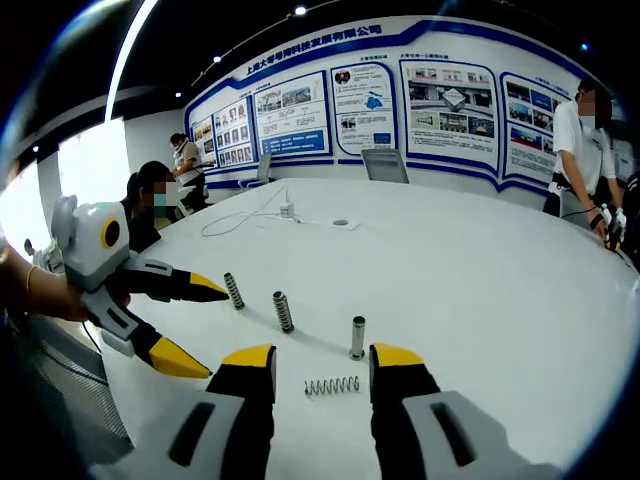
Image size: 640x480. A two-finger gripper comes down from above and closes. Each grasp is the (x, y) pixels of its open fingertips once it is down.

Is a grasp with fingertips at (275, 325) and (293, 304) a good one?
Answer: Yes

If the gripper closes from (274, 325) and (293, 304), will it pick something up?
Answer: Yes

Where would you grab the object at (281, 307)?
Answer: [[268, 318], [299, 310]]

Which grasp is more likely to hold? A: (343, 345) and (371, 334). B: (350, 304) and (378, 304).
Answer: A

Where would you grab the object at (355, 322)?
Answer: [[343, 345], [371, 335]]

